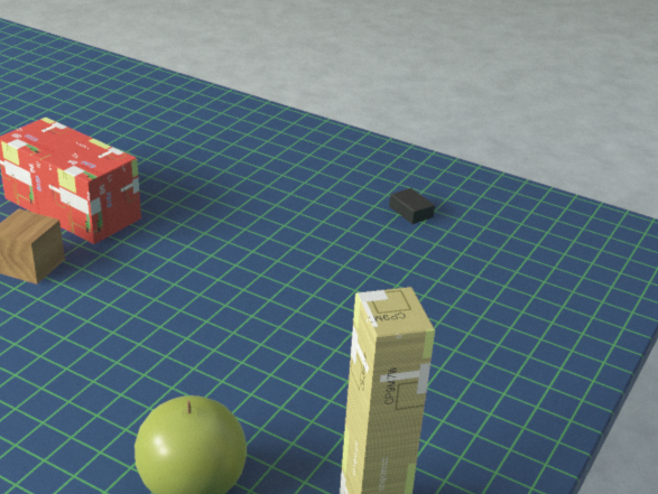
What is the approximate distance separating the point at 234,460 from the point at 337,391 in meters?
0.154

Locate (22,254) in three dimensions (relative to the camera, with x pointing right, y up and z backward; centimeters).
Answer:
(-27.7, -0.7, -90.1)

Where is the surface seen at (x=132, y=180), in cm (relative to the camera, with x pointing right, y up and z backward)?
(-19.4, 6.5, -98.4)

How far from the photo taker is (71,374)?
81.2 centimetres

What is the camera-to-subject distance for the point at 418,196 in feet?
3.433

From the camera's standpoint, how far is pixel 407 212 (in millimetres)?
1031

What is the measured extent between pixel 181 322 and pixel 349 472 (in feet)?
0.848

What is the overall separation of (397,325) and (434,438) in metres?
0.210

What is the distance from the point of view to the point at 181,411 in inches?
26.72

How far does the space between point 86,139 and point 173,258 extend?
0.515 feet

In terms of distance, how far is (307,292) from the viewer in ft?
3.028

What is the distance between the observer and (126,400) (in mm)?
790

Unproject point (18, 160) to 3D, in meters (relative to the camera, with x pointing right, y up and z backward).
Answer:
(-0.308, 0.086, -0.989)

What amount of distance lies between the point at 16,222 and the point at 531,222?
1.701 feet

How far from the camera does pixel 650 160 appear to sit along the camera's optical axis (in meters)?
2.686

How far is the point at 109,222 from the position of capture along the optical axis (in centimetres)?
97.8

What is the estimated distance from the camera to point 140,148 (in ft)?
3.744

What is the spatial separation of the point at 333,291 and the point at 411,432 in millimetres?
305
